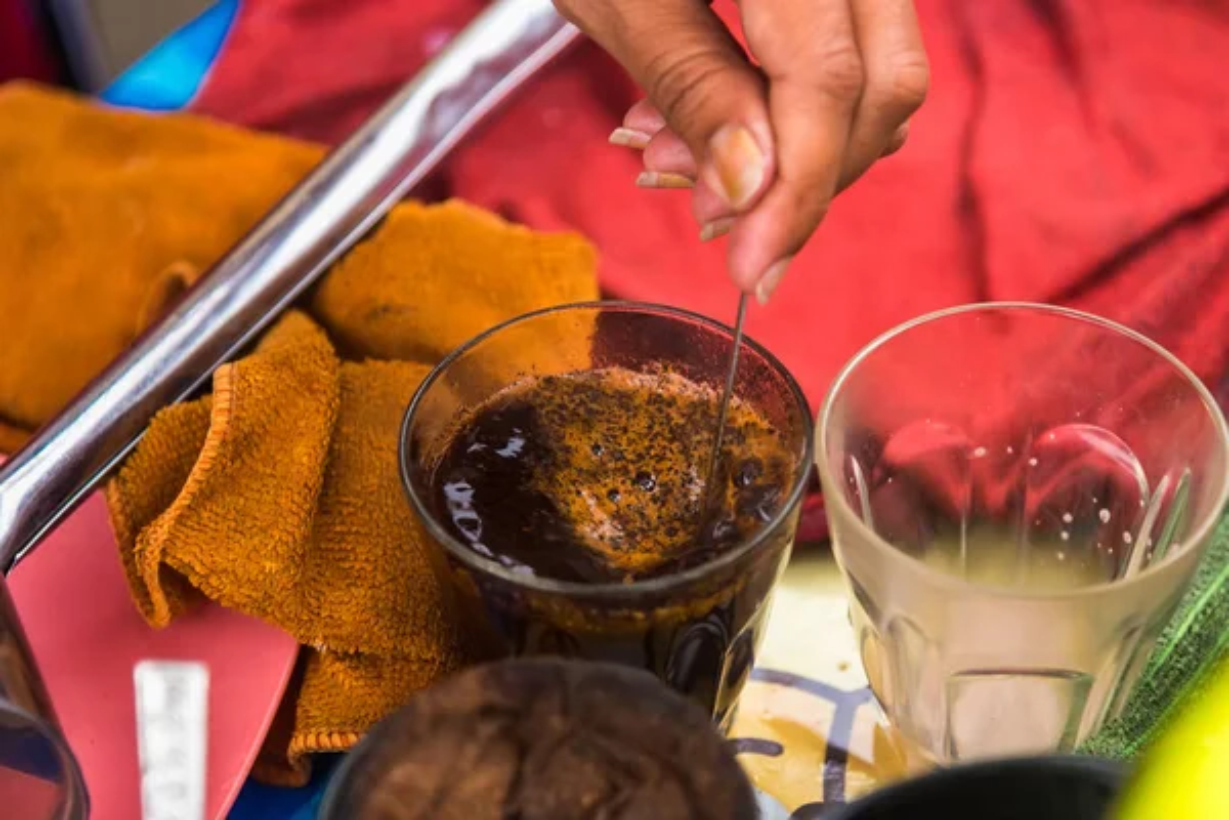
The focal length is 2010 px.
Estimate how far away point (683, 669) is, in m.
0.39
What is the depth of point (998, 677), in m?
0.39
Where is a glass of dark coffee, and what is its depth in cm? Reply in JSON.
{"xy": [611, 490], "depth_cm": 40.9}
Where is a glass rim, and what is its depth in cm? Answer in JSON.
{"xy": [611, 587], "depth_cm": 36.3}
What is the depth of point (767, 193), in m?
0.38
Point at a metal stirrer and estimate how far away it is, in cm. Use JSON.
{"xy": [728, 392], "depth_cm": 40.3}
